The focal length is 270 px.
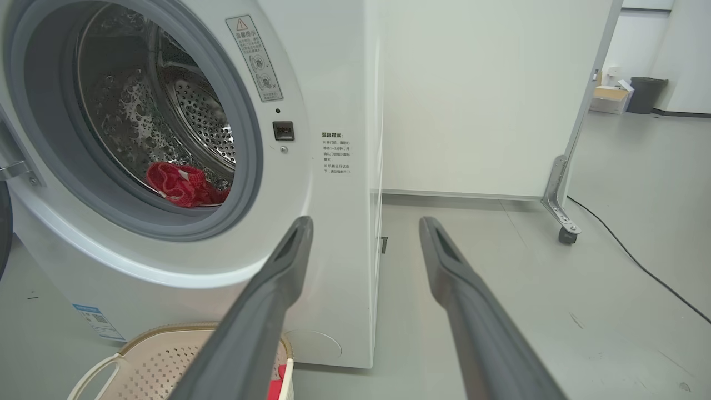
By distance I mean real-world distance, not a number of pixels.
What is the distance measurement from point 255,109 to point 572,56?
2.678 feet

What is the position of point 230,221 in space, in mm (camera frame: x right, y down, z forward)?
(-156, 29, 342)

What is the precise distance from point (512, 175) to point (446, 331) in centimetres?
56.1

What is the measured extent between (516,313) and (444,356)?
0.660ft

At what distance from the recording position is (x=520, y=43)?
0.68 meters

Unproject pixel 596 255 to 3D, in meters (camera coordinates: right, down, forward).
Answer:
(0.662, 0.157, 0.727)

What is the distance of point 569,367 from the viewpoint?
1.553 feet

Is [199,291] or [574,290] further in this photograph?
[574,290]

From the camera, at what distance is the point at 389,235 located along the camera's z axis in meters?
0.82

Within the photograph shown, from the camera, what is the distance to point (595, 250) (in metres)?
0.75

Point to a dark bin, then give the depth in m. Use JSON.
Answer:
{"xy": [647, 94], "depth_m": 2.173}

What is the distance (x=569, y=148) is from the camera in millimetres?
793

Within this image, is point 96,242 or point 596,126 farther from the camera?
point 596,126

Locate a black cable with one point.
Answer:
[656, 278]

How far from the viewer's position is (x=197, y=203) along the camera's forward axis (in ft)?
1.39

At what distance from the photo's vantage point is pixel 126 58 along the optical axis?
48.9 cm

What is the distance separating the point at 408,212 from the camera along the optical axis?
3.047ft

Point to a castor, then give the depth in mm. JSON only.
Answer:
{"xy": [567, 238], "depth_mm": 766}

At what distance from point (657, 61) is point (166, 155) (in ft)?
11.87
